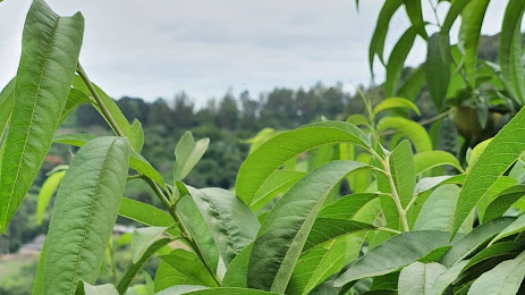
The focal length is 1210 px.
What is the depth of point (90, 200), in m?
0.662
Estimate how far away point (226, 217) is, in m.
0.730
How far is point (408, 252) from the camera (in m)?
0.650
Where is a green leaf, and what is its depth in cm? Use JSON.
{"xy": [39, 98], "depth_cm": 64.1}
